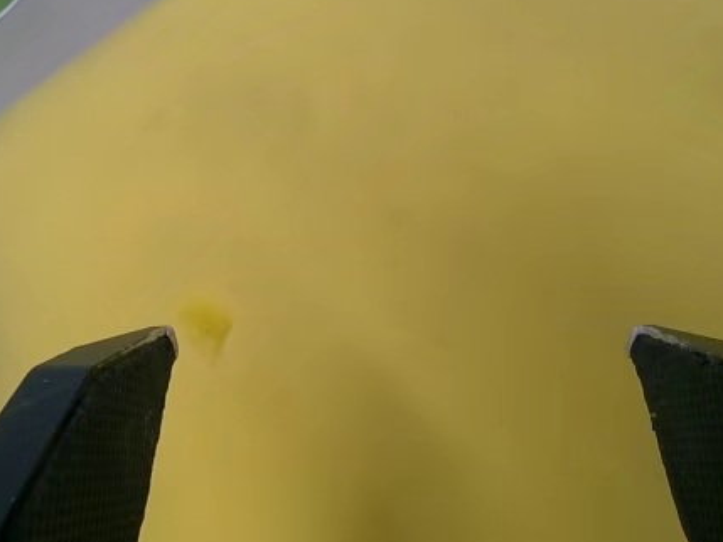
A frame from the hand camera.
Q1. From this vantage point, how far off is the spot at 214,128?
(A) 9.4 inches (B) 16.7 inches
A1. A

Q2. What distance is the spot at 374,170 from the camera at?
(A) 3.8 inches (B) 7.9 inches
A2. B

Q3. What's the z-distance of the spot at 720,495 from the camera?
(A) 1.7 inches (B) 0.6 inches (C) 1.0 inches (D) 3.0 inches
A3. D

Q4. For the log: distance between the spot at 718,468 and the spot at 214,128?
(A) 14.8 inches (B) 8.0 inches
A4. B

